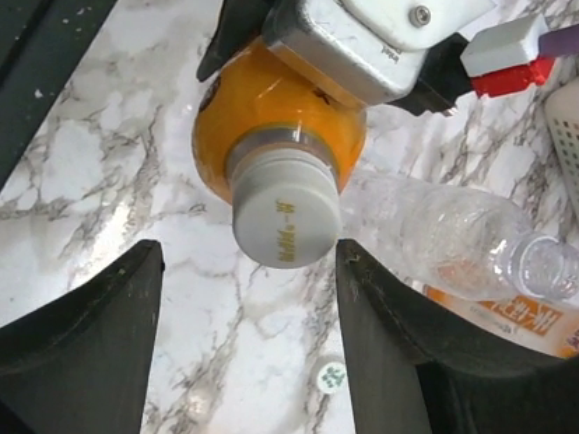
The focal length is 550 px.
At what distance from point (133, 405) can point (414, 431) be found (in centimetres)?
7.1

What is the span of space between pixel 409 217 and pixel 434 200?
0.072 feet

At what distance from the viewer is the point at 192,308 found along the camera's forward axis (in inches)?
16.62

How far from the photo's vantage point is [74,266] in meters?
0.384

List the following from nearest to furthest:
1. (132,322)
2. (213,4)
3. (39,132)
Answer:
(132,322)
(39,132)
(213,4)

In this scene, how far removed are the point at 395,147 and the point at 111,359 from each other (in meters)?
0.386

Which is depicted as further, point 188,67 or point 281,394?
point 281,394

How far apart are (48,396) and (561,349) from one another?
0.355m

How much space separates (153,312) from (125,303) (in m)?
0.026

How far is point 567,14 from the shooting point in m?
0.499

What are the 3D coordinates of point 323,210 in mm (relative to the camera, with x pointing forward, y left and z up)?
(145, -9, 2)

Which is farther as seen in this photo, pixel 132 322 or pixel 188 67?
pixel 188 67

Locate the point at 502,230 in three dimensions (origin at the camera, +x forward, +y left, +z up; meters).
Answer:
(0.286, -0.109, -0.007)

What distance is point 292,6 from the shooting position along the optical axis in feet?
0.456

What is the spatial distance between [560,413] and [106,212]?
14.73 inches

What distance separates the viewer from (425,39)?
14.7 cm

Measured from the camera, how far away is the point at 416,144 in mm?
466

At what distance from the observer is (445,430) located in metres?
0.059

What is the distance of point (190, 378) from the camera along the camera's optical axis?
0.433 m

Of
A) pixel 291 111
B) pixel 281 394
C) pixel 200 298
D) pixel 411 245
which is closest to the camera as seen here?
pixel 291 111

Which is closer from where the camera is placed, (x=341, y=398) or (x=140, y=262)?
(x=140, y=262)

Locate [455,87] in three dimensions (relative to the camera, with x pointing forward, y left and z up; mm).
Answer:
(157, -47, 37)

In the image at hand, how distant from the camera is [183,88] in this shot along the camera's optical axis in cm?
38.6
